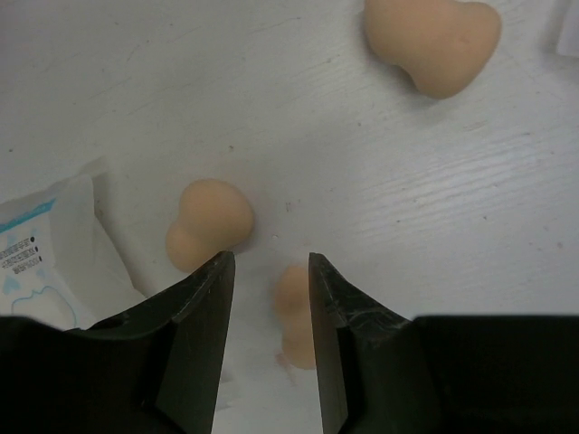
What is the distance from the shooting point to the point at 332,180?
0.192 m

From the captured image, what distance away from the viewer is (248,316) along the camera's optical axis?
0.737 feet

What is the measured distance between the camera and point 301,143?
189 mm

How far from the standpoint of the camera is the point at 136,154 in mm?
204

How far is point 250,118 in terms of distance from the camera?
189 mm

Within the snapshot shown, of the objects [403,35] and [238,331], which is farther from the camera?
[238,331]

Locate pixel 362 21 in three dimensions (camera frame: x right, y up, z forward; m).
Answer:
(0.038, 0.095, 0.168)

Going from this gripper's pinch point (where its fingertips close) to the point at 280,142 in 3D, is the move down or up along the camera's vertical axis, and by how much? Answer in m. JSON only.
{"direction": "up", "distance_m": 0.059}

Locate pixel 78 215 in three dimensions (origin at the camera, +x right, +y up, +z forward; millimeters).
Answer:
(-112, 3, 193)

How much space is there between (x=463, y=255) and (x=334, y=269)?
4.44 inches

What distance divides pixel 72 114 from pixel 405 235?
0.201 meters

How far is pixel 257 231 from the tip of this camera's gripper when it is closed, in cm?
5.9

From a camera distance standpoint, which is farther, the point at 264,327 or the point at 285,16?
the point at 264,327

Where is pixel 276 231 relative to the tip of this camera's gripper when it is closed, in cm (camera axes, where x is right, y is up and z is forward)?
(0.2, 1.1, 5.6)

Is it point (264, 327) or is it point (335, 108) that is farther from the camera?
point (264, 327)

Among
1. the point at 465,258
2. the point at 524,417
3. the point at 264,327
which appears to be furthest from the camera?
the point at 264,327

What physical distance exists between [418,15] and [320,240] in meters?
0.117

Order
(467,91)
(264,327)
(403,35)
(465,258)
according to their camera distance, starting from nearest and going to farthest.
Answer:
(403,35) < (467,91) < (465,258) < (264,327)

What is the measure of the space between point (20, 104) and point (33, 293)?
11.0 centimetres

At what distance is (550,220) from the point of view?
0.182 metres

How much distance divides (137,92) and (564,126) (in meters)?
0.218

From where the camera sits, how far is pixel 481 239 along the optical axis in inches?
7.48

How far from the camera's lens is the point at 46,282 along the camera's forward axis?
183 mm

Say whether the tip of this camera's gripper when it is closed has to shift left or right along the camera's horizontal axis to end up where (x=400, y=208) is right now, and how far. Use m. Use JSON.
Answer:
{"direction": "right", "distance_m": 0.069}

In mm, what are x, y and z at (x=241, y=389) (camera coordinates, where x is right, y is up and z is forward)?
(-29, -116, 243)

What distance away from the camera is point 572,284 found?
0.190m
